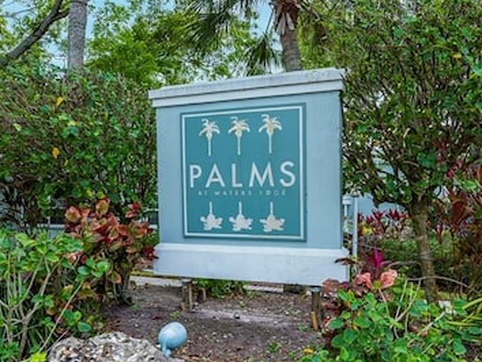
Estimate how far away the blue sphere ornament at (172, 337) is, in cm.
252.3
